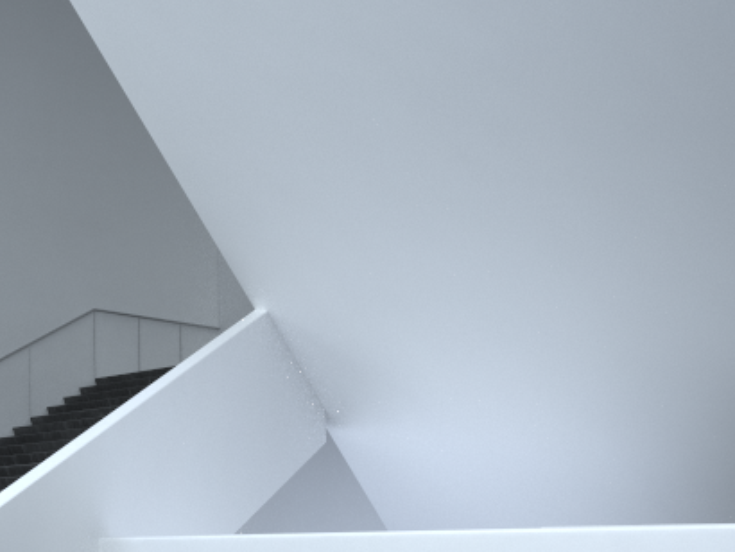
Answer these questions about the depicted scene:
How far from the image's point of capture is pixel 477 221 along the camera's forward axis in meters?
14.3

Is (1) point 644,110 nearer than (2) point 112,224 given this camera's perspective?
Yes

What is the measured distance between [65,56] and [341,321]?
9.52 meters

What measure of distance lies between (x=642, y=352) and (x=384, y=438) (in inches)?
234

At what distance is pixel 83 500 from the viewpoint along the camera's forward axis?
1472 cm

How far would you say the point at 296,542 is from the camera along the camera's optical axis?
12.8 metres

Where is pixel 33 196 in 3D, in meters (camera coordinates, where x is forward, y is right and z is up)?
(24.11, -5.10, 1.22)

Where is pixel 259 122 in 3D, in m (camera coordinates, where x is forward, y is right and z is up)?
(15.33, -1.05, 1.47)

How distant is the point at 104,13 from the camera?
50.9ft

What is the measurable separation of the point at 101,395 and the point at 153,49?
358 inches

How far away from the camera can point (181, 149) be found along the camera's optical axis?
16.8m

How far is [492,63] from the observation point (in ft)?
40.5

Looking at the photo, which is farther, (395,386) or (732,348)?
(395,386)

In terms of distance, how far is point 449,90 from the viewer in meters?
13.0

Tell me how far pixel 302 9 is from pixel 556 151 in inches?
97.3

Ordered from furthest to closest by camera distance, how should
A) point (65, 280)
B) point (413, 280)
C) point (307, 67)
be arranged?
point (65, 280) > point (413, 280) > point (307, 67)

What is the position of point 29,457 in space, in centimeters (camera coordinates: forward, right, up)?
(2073, -446, -240)

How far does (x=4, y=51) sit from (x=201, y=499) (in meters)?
9.84

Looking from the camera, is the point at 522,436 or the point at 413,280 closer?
the point at 413,280

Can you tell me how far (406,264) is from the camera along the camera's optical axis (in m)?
15.8

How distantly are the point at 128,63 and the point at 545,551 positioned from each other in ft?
24.5

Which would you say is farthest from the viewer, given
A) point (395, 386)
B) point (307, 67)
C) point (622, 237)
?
point (395, 386)

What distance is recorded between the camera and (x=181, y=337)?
27.0m
